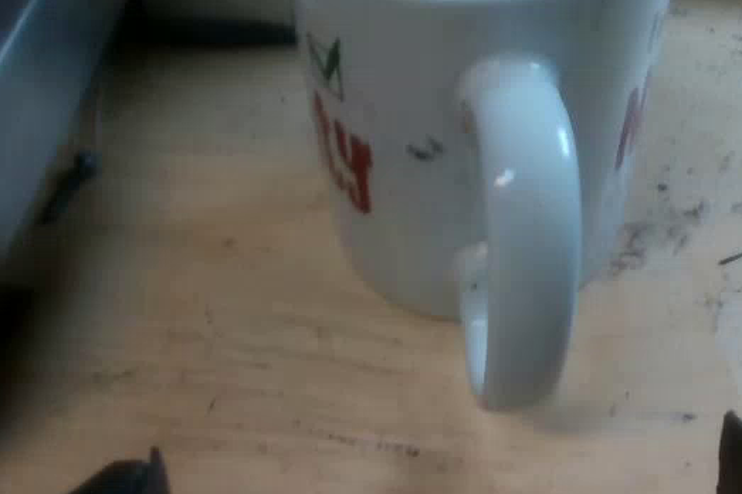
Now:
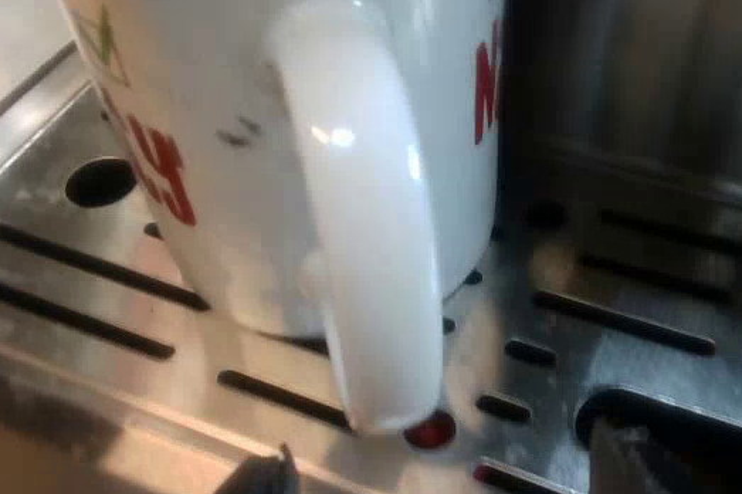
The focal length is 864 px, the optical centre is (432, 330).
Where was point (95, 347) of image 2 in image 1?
out of view
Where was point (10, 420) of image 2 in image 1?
out of view
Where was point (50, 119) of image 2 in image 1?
out of view
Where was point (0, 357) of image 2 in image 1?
out of view
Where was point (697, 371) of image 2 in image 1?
out of view
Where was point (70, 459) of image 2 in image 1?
out of view
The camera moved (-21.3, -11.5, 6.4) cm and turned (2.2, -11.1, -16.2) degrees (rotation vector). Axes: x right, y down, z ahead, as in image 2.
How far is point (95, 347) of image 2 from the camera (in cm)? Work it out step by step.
Same point in image 1: out of view, so can't triangulate
Estimated depth ≈ 19.7 cm
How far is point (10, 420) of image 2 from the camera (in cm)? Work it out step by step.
Same point in image 1: out of view, so can't triangulate
Estimated depth ≈ 18.9 cm
